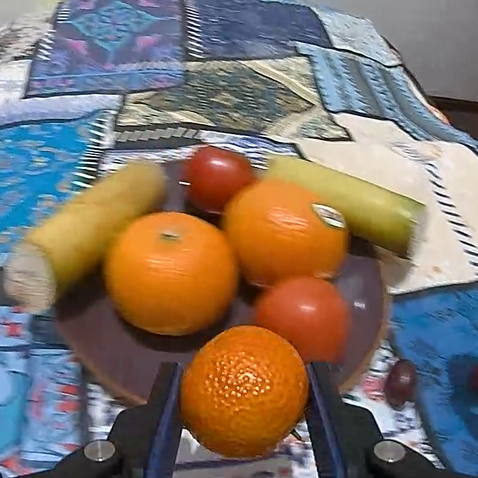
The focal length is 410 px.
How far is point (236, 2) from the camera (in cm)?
55.7
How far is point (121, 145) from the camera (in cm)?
34.0
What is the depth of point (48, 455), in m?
0.151
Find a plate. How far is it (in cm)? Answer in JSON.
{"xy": [370, 300], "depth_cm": 23.1}
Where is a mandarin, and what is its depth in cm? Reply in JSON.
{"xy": [244, 390], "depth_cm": 9.9}
